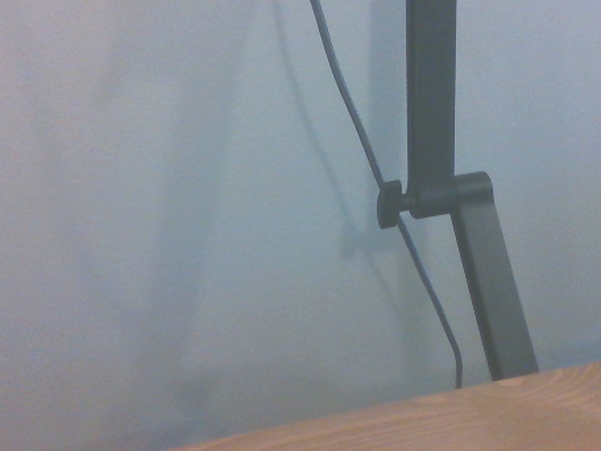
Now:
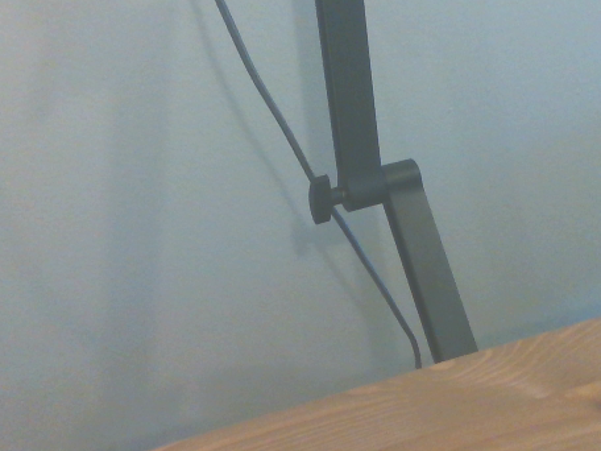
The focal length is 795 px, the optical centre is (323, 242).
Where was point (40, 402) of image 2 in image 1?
[73, 384]
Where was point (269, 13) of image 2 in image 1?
[346, 14]
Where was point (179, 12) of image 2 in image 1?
[258, 5]
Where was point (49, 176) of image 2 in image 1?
[111, 157]
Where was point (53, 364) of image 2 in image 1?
[91, 347]
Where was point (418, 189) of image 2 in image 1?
[488, 202]
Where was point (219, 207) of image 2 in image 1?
[273, 204]
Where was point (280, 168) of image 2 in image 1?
[337, 170]
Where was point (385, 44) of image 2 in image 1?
[456, 54]
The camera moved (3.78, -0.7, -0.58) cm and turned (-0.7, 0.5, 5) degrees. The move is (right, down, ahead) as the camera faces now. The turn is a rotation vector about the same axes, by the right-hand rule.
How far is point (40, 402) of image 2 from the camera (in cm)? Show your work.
In image 1: (73, 384)
Lens distortion: small
Corrected for the turn = (73, 384) rotated by (0.7, -0.5, -5) degrees = (79, 396)
Parallax in x = 79 - 40 = 39 px
Pixels from centre = 79 - 323 = -244 px
Depth = (focal length × move right - pixels from centre × move ahead) / parallax = (795 × 3.78 - (-244) × (-0.58)) / 39 = (3005.1 - 141.52) / 39 = 2863.58 / 39 = 73.4 cm
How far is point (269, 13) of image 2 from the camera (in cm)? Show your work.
In image 1: (346, 14)
Lens distortion: small
Corrected for the turn = (346, 14) rotated by (0.7, -0.5, -5) degrees = (319, 3)
Parallax in x = 319 - 269 = 50 px
Pixels from centre = 319 - 323 = -4 px
Depth = (focal length × move right - pixels from centre × move ahead) / parallax = (795 × 3.78 - (-4) × (-0.58)) / 50 = (3005.1 - 2.32) / 50 = 3002.78 / 50 = 60.1 cm
